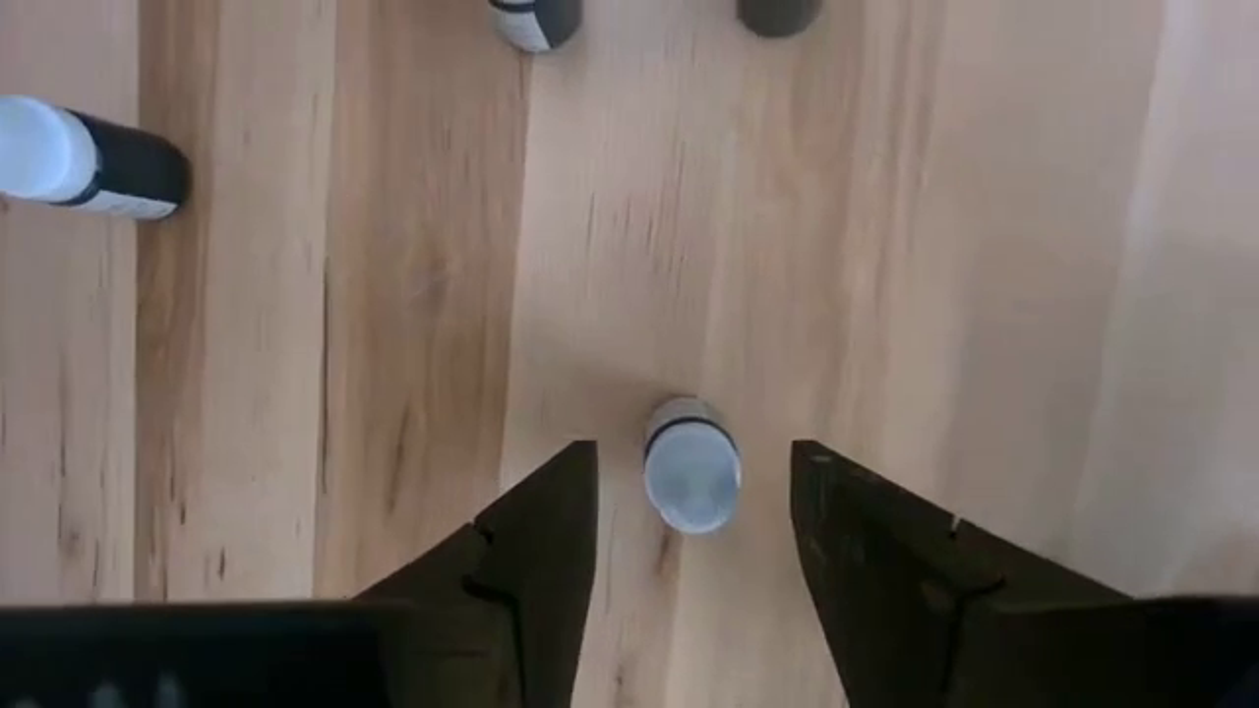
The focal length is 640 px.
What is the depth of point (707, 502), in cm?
10.9
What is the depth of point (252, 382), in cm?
14.7
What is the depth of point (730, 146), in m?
0.14
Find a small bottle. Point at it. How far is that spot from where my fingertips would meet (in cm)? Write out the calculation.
Where the fingertips would meet: at (700, 465), depth ~ 10.9 cm
Small bottle: at (85, 164), depth ~ 11.6 cm
Forward = object depth - fingertip depth = 11.6 - 10.9 = 0.7 cm
Right of the fingertips ~ -11.4 cm
Down from the fingertips ~ -5.4 cm
Distance = sqrt(forward**2 + right**2 + down**2) = sqrt(0.7**2 + (-11.4)**2 + (-5.4)**2) = 12.6 cm
